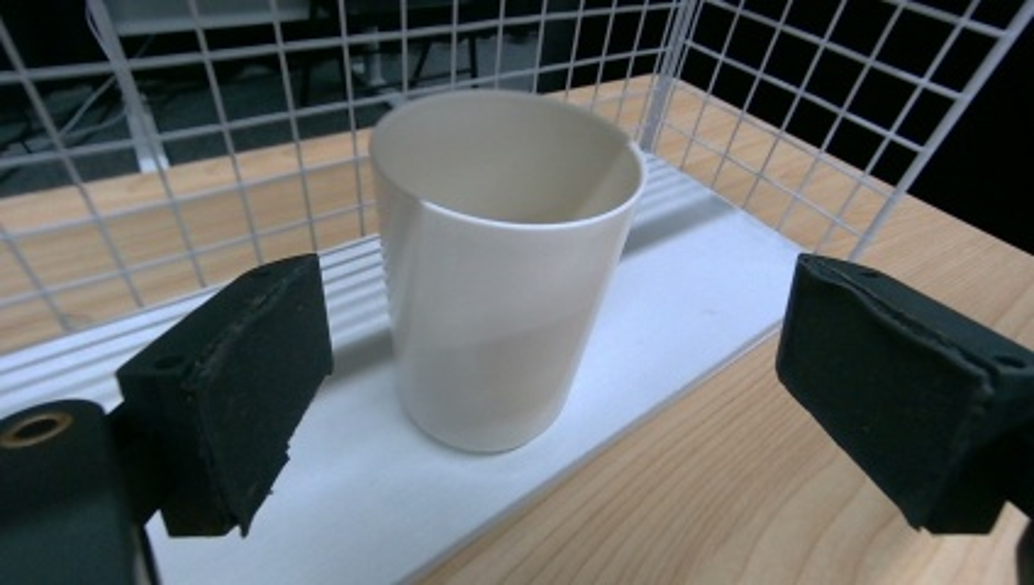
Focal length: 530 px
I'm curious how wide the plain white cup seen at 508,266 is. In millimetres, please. 63
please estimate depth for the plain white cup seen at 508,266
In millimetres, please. 121
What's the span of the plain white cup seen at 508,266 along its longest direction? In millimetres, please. 114
